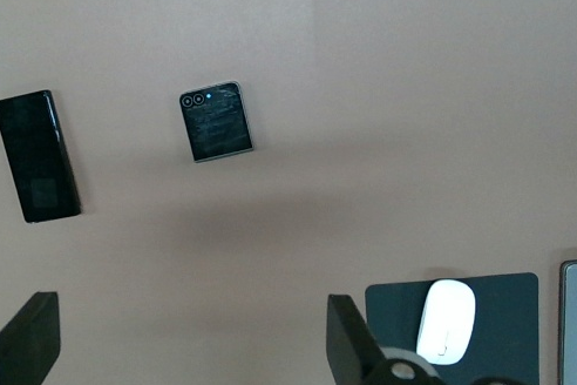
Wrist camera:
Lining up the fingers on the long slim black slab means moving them twenty-two centimetres left and zero centimetres up.
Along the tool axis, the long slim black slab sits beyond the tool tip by thirty-nine centimetres.
